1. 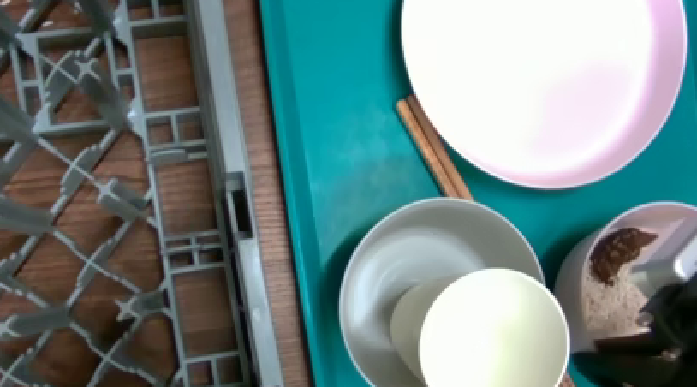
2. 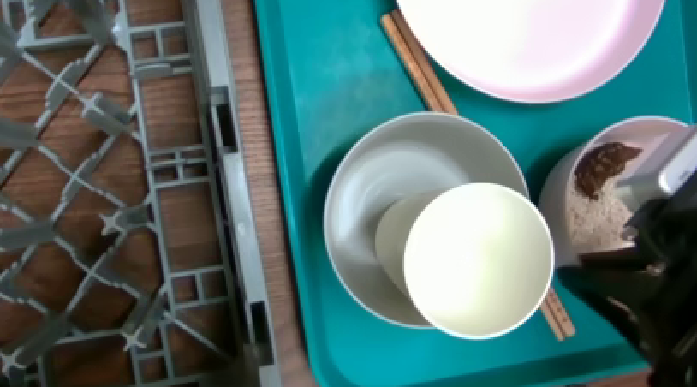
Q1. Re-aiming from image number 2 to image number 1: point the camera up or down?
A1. Up

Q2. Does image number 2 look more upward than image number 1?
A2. No

